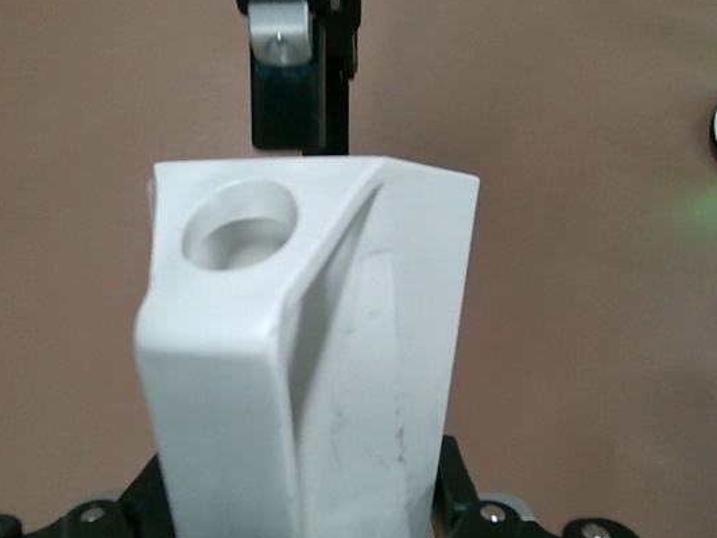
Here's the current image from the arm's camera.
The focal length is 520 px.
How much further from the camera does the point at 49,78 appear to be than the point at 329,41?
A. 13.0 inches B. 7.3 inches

A

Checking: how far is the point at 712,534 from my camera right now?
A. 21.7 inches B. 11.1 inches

A

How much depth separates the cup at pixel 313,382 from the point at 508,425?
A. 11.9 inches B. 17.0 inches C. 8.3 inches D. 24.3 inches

B

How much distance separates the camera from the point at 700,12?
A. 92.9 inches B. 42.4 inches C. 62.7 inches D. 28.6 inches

D

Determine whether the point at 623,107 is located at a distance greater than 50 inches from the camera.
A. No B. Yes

A

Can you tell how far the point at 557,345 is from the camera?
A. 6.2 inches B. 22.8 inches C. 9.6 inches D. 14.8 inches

B

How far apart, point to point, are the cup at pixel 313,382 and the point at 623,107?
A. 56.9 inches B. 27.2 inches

B

